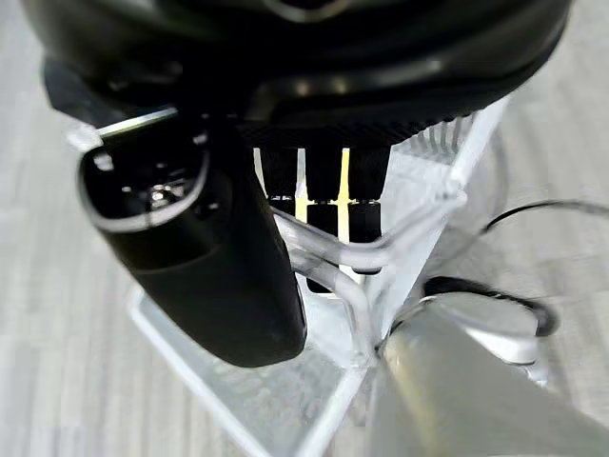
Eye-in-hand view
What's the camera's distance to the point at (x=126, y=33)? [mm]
About 43 millimeters.
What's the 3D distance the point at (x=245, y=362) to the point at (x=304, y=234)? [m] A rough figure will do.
About 0.05 meters.
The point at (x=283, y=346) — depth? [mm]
About 96 millimeters.
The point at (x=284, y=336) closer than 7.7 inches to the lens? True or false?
True.
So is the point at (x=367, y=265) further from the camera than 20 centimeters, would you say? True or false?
False.
